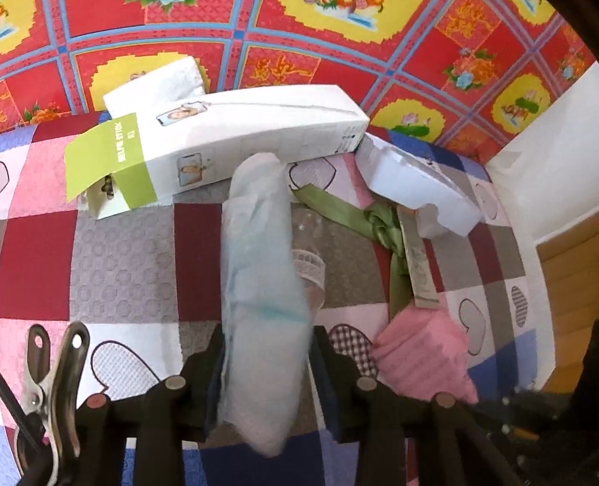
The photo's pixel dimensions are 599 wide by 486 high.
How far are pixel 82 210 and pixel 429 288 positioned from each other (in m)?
0.27

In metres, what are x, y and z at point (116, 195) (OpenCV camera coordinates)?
(-0.126, -0.036, 0.153)

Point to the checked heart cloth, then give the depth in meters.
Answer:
(123, 262), 0.139 meters

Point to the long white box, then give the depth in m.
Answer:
(236, 141), 0.154 m

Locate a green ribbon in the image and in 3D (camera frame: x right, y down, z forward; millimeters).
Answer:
[383,232], at (68, -9, 208)

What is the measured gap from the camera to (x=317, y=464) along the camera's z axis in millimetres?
128

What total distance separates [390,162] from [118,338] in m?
0.21

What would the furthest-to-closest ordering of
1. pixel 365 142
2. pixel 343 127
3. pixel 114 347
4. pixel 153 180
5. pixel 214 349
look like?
pixel 365 142, pixel 343 127, pixel 153 180, pixel 114 347, pixel 214 349

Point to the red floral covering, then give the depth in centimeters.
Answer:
(367, 44), 18.5 centimeters

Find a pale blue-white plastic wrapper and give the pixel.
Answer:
(265,278)

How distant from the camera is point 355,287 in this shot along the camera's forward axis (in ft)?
0.61

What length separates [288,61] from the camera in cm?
19.6

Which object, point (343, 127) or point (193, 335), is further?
point (343, 127)

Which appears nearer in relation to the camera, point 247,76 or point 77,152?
point 77,152

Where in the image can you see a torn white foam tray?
(414, 183)

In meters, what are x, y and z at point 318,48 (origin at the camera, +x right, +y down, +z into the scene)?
(0.021, -0.168, 0.187)

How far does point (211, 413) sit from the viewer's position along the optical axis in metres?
0.07

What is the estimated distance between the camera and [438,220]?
208 millimetres

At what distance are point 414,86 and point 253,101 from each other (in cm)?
18.5

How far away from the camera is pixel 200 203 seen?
17.2cm

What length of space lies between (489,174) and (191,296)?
1.578 ft

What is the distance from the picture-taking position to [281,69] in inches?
8.00

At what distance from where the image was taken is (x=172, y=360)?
128 millimetres
